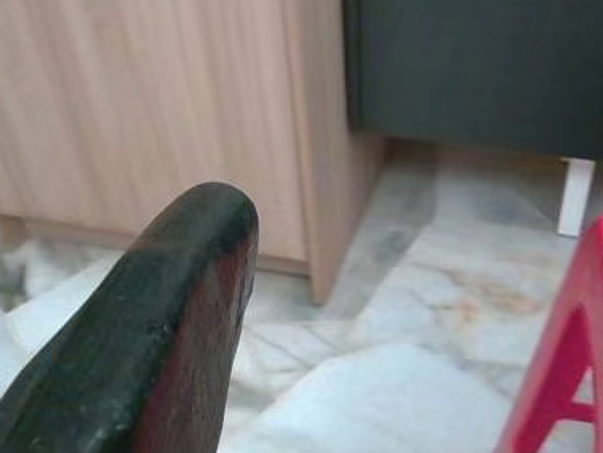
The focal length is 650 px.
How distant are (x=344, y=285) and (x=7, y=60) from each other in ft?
1.88

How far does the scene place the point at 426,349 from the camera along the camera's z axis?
0.94 meters

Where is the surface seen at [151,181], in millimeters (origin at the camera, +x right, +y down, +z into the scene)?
(-211, -65, 966)

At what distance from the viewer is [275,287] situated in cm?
105.9

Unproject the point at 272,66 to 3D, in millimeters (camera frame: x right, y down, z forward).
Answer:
(-33, -190, 777)

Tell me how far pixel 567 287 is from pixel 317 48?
0.46 metres

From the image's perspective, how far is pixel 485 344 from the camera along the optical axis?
930 millimetres

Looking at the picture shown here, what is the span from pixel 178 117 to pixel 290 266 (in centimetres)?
29.3

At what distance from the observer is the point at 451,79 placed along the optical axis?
88.6 cm

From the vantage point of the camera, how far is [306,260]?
3.180 ft

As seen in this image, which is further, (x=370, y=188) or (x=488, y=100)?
(x=370, y=188)

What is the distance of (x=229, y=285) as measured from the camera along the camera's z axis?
0.296 ft

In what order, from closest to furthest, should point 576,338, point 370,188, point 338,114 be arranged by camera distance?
point 576,338 → point 338,114 → point 370,188

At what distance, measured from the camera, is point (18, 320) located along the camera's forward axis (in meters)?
1.05

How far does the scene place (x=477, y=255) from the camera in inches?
42.56

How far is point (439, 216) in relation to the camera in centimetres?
116.7

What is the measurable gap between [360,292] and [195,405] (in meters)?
0.97

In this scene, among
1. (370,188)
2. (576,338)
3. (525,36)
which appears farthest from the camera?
(370,188)

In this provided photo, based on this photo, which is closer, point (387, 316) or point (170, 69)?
point (170, 69)

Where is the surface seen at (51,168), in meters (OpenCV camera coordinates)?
(-0.364, -0.087, 1.015)

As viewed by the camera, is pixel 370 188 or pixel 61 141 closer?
pixel 61 141

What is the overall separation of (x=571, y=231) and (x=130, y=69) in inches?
29.56

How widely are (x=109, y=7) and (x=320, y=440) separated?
0.59 meters
